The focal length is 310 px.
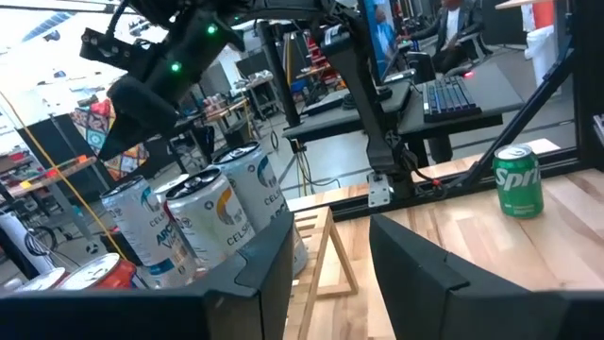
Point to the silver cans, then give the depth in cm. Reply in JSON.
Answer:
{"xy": [203, 222], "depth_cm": 26.0}

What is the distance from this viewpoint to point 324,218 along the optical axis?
0.46 meters

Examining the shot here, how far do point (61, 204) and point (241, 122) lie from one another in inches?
97.18

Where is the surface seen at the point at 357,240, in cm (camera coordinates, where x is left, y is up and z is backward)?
(-11.4, -14.6, -66.4)

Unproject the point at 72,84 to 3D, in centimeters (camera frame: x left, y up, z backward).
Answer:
(343.5, 130.4, -446.6)

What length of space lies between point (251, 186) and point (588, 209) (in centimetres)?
57.0

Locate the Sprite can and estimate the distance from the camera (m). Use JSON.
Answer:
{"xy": [517, 181], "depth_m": 0.512}

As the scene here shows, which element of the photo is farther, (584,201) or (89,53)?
(584,201)

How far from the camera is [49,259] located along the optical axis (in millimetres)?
2803

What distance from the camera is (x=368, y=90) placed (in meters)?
0.58

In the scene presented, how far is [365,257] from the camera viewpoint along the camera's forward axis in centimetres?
60.3

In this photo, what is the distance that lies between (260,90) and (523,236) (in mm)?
4956

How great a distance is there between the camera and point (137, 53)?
0.32 m

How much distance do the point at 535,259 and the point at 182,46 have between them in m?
0.57

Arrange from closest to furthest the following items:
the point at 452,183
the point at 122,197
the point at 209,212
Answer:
the point at 209,212 < the point at 122,197 < the point at 452,183

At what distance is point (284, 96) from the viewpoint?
46.69 inches

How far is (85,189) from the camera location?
12.729 feet

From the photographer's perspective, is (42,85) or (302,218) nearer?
(302,218)

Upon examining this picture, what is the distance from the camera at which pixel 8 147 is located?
3.84 meters
